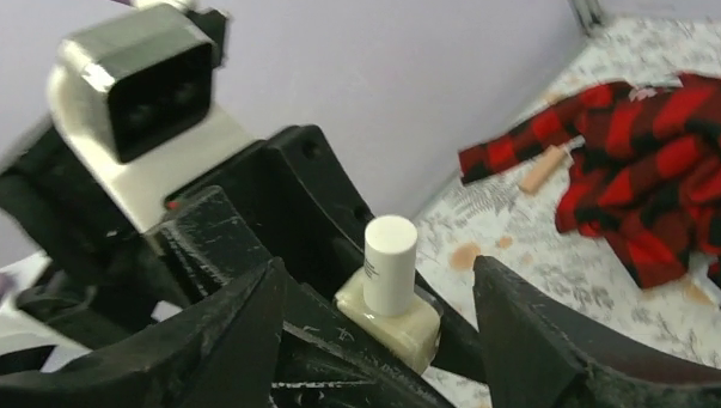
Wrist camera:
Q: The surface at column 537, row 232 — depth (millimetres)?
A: Depth: 637mm.
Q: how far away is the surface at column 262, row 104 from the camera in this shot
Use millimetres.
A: The camera is 717mm from the surface at column 262, row 104.
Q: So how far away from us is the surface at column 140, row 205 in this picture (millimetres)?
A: Around 185mm.
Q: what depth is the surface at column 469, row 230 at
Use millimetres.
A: Roughly 708mm from the viewpoint.
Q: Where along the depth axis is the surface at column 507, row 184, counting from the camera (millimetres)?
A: Looks like 724mm.
